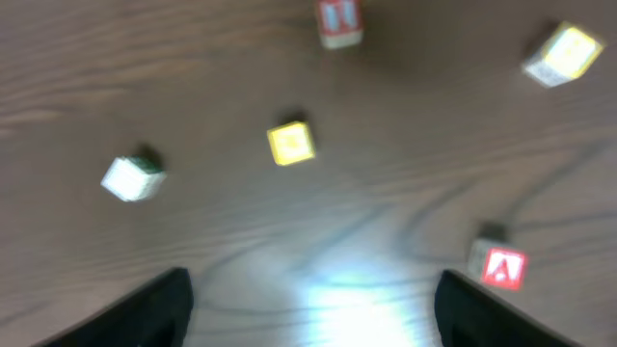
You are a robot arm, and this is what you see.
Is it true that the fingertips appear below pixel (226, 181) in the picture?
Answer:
yes
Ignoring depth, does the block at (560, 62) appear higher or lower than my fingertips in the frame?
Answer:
higher
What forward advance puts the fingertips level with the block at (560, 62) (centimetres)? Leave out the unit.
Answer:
18.3
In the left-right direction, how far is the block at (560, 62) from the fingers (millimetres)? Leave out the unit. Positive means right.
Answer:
193
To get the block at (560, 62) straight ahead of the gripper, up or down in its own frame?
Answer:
up
